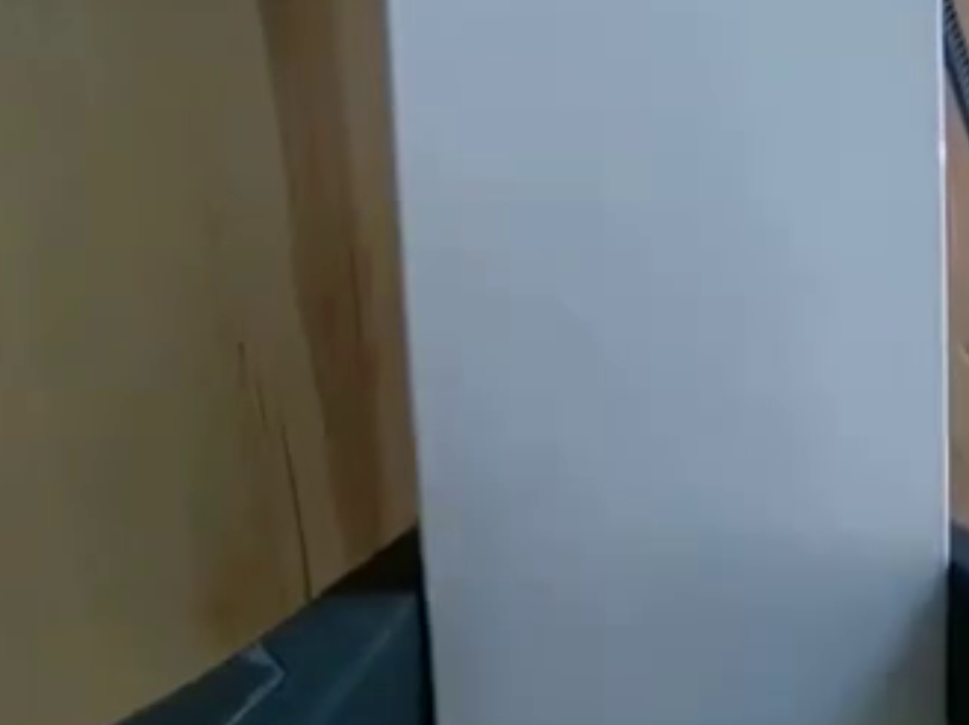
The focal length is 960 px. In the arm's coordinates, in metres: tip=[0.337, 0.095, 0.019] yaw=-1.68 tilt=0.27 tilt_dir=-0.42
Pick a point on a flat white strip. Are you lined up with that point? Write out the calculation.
Flat white strip: pixel (675, 313)
Spot straight below the gripper: (698, 567)
Offset right in the picture ≈ -0.007 m
Offset up in the picture ≈ 0.029 m
Picture right, in the arm's axes = (cos(yaw), sin(yaw)) = (cos(-1.68), sin(-1.68)) = (-0.109, -0.994)
Picture up, in the arm's axes = (-sin(yaw), cos(yaw)) = (0.994, -0.109)
Move = offset right × picture right + offset up × picture up = -0.007 × (-0.109, -0.994) + 0.029 × (0.994, -0.109) = (0.030, 0.004) m
Target = tip + move = (0.337, 0.095) + (0.030, 0.004) = (0.367, 0.099) m
Distance to move = √(0.030² + 0.004²) = 0.030 m
Lined up (within 0.02 m)? 0.030 ≥ 0.02, so no
